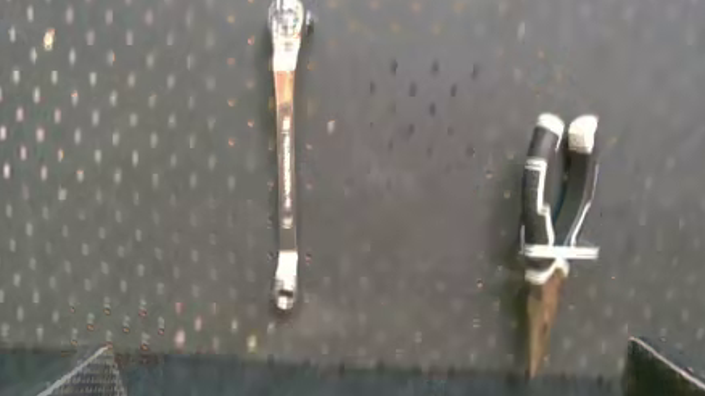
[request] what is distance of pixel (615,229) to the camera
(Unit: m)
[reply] Roughly 0.343 meters.
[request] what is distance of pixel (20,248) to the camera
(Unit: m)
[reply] Roughly 0.371 meters.
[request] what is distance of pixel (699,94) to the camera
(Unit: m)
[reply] Roughly 0.320 meters.
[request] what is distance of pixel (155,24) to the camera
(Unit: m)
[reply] Roughly 0.329 meters.
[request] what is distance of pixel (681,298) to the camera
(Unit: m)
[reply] Roughly 0.351 meters.
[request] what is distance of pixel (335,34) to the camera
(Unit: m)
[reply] Roughly 0.323 meters.
